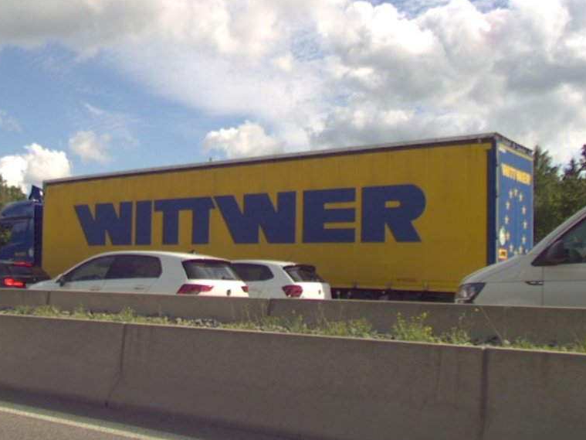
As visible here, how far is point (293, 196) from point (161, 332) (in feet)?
37.2

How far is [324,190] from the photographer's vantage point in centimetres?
1801

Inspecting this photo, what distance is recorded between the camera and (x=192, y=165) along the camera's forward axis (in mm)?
19916

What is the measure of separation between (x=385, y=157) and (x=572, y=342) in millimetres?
10965

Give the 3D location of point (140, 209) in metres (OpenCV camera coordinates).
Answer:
(-4.20, -0.30, 20.84)

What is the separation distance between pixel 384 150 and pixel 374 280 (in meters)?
2.74

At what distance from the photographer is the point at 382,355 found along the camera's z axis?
19.8ft

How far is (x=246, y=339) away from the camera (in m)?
6.66

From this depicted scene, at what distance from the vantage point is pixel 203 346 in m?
6.91

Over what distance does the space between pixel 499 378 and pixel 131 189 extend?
1670cm

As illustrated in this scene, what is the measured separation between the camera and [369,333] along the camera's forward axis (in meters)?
6.81

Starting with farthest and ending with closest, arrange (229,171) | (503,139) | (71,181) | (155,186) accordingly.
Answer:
(71,181) → (155,186) → (229,171) → (503,139)

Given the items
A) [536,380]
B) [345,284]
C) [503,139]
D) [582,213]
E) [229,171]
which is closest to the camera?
[536,380]

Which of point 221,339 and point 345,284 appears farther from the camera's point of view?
point 345,284

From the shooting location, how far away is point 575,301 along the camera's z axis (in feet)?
25.8

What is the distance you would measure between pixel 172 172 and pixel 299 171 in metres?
3.85

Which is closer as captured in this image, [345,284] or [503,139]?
[503,139]

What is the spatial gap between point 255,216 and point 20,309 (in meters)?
9.31

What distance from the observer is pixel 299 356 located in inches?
250

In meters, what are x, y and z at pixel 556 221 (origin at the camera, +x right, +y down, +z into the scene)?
(2.46, 0.03, 7.99)

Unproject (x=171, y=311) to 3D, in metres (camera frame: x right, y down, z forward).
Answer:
(-1.40, 1.02, 8.73)

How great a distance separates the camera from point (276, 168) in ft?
61.3

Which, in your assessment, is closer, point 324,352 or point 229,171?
point 324,352
